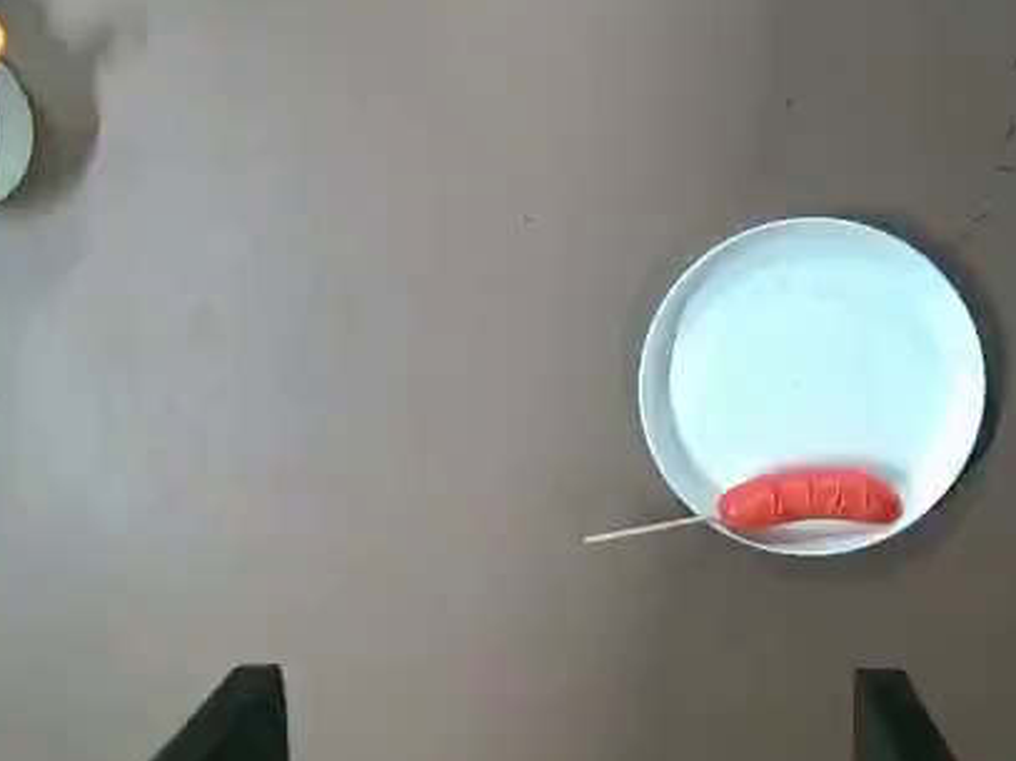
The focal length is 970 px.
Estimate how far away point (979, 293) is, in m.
0.522
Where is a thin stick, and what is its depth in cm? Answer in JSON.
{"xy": [695, 520], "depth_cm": 54.7}
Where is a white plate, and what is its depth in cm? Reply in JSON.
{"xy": [812, 345], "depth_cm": 52.9}
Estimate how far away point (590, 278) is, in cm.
53.8
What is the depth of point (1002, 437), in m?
0.530
